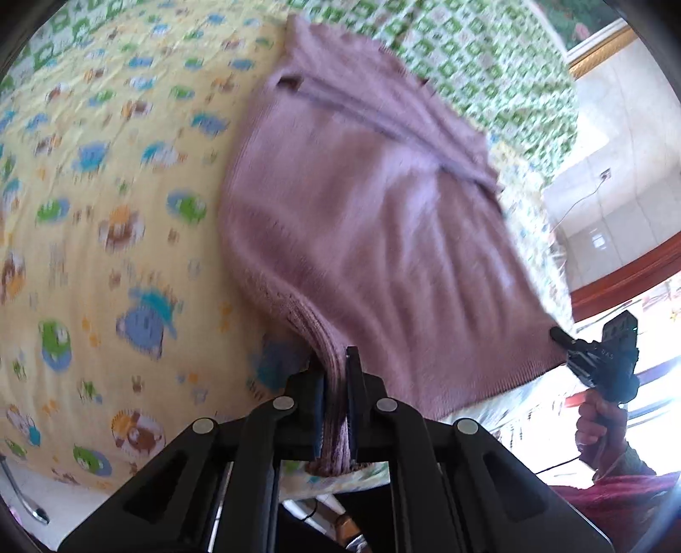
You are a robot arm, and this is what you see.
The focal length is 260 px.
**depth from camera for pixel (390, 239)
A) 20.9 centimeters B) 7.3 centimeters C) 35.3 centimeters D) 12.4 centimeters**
A)

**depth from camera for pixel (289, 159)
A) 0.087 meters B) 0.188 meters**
B)

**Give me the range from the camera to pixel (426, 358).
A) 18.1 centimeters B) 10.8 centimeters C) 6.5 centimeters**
A)

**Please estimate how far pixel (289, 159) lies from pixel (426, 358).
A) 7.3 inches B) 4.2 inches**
A)

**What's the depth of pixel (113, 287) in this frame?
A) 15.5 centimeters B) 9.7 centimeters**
B)

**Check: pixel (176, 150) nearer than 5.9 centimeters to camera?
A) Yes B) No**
B)

